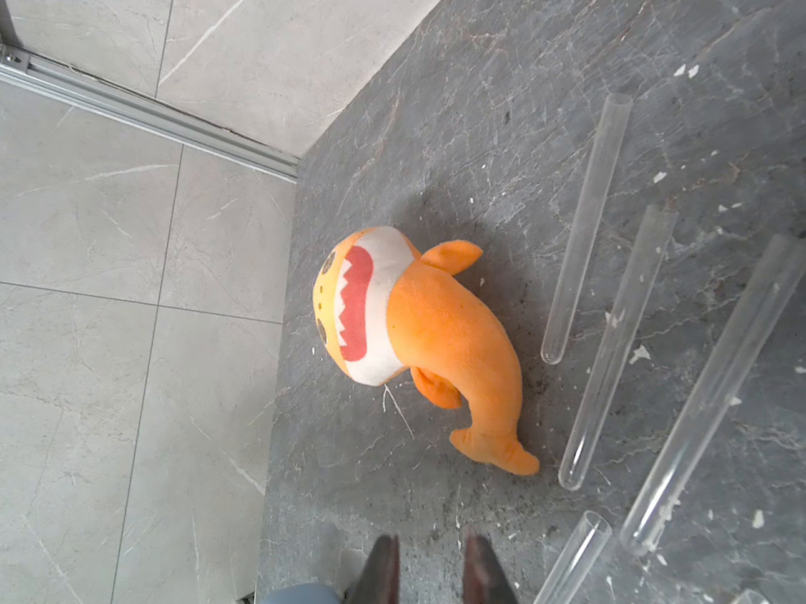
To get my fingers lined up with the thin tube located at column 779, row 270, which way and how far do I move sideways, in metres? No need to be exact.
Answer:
0.14 to the right
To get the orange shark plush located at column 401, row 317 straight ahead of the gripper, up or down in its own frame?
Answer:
down
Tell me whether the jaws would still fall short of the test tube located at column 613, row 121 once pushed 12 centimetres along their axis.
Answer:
Yes
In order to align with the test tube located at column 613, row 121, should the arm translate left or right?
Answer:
right
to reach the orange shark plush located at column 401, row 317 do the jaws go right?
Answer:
No
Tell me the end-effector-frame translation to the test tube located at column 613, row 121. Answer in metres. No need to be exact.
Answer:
0.10 to the right / 0.07 up / 0.20 forward
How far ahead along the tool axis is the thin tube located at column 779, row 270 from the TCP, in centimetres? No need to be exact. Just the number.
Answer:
10
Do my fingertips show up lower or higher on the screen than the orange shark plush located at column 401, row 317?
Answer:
Lower
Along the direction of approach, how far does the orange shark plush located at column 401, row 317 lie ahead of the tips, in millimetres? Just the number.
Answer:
191
